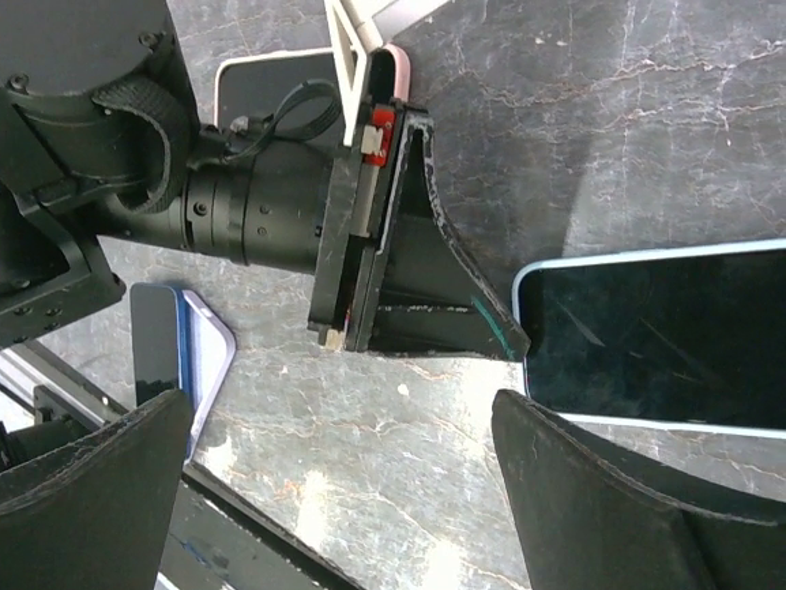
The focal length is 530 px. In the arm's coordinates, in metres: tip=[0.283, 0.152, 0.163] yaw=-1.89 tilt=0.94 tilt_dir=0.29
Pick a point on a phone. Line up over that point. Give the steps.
Phone: pixel (666, 339)
Where the gripper would land: (503, 345)
Offset right in the image: about 0.062 m
Offset up in the image: about 0.005 m
Image right, in the arm's axes = (cos(yaw), sin(yaw)) = (cos(-1.89), sin(-1.89)) = (-0.314, -0.949)
Image up, in the arm's axes = (-sin(yaw), cos(yaw)) = (0.949, -0.314)
Move = offset right * image right + offset up * image up = 0.062 * (-0.314, -0.949) + 0.005 * (0.949, -0.314) = (-0.015, -0.060) m
Goal = tip + move = (0.283, 0.152) + (-0.015, -0.060) = (0.268, 0.092) m
Distance to move = sqrt((-0.015)^2 + (-0.060)^2) = 0.062 m
Already lined up (within 0.02 m)? 0.062 >= 0.02, so no
